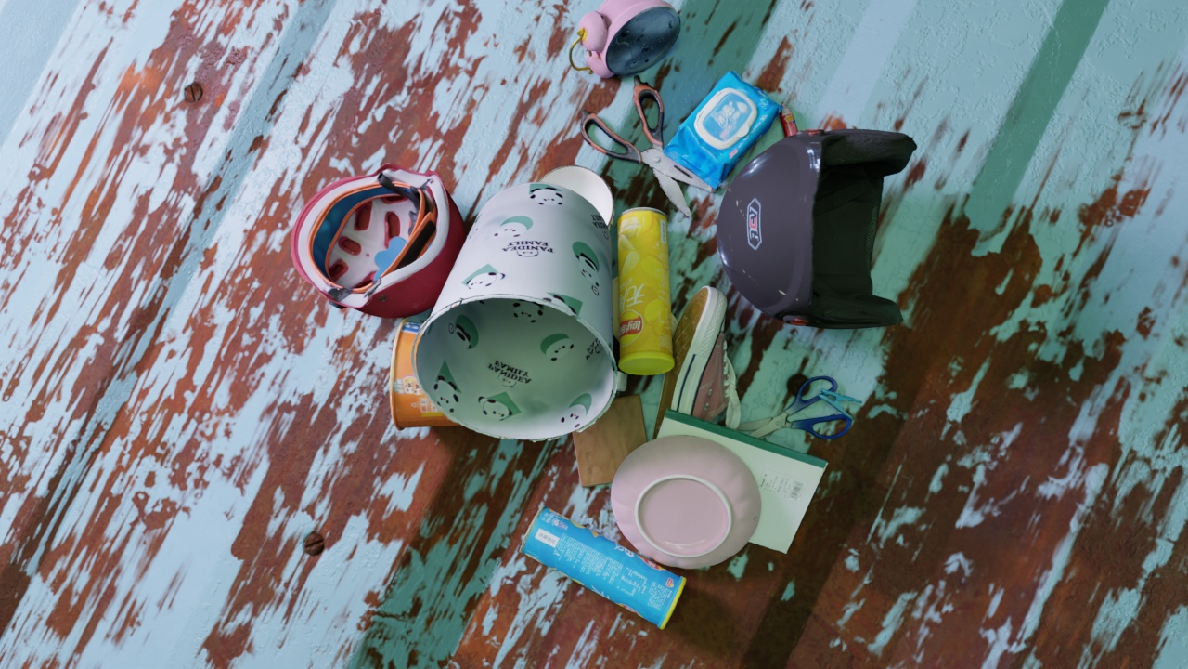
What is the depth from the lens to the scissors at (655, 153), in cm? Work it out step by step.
Edges: (580, 131), (692, 213)
Physical size parallel to the image plane ≈ 19.3 cm
Size in pixels = √((692 - 580)² + (213 - 131)²) = 139 px
Focal length ≈ 850 px
Distance = focal length × physical size / size in pixels = 850 × 19.3 / 139 = 118.0 cm
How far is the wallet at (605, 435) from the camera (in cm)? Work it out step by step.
Edges: (639, 395), (582, 486)
Physical size parallel to the image plane ≈ 14.5 cm
Size in pixels = √((639 - 582)² + (486 - 395)²) = 107 px
Distance = focal length × physical size / size in pixels = 850 × 14.5 / 107 = 115.2 cm
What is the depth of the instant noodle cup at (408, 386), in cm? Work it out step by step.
Edges: (404, 319), (442, 427)
Physical size parallel to the image plane ≈ 15.2 cm
Size in pixels = √((442 - 404)² + (427 - 319)²) = 114 px
Distance = focal length × physical size / size in pixels = 850 × 15.2 / 114 = 113.3 cm
